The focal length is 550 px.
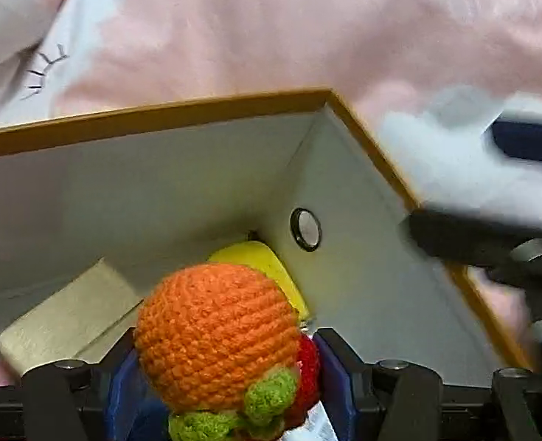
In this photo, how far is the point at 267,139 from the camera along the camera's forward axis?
23.5 cm

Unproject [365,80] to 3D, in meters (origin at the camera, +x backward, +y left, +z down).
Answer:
(-0.289, -0.051, -0.075)

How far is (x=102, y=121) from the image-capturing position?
0.577ft

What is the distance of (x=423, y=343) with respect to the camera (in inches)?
9.06

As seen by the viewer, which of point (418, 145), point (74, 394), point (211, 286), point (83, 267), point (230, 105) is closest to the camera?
point (74, 394)

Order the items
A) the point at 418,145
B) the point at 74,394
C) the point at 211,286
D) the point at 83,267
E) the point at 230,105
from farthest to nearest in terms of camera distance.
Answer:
the point at 418,145
the point at 83,267
the point at 230,105
the point at 211,286
the point at 74,394

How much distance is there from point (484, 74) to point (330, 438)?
0.198m

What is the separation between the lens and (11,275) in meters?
0.222

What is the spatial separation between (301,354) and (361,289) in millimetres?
133

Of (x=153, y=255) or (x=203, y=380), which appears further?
(x=153, y=255)

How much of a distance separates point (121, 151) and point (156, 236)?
0.237ft

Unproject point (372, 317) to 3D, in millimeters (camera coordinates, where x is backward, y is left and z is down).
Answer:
(-255, -48, 45)

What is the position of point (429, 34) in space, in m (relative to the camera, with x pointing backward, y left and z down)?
(-0.274, -0.085, -0.098)

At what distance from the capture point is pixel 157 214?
24.1 centimetres

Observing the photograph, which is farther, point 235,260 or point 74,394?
point 235,260

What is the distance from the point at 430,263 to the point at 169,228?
0.120m

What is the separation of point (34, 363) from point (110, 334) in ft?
0.101

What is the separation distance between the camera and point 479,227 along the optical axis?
0.147 metres

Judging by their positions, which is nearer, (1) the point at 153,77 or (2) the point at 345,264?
(2) the point at 345,264

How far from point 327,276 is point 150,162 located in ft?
0.373

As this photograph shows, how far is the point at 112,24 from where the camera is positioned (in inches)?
11.47

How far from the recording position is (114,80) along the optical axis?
28.6cm

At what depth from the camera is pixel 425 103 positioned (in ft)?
0.932
